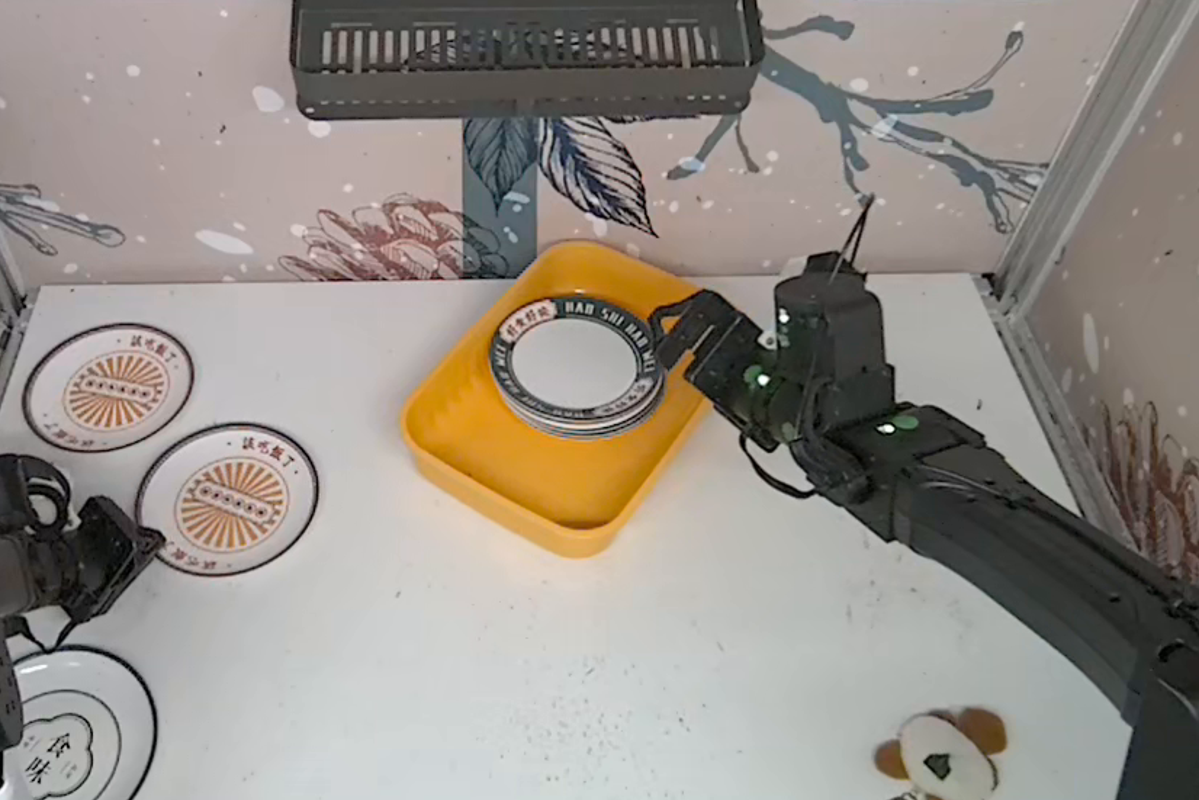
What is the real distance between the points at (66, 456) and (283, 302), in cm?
31.2
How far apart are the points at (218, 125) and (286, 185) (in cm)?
10.2
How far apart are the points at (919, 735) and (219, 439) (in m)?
0.700
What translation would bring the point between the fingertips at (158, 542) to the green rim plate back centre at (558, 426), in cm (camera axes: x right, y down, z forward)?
38.6, -11.0, 3.9
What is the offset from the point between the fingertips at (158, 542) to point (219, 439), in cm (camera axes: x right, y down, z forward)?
4.2, -9.5, 7.2
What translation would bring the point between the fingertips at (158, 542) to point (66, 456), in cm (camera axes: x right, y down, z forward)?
-11.1, -7.8, 5.9
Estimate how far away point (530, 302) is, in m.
1.150
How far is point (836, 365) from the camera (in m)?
0.664
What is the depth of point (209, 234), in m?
1.215
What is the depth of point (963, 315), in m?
1.208
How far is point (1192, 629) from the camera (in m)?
0.479
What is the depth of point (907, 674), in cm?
92.8
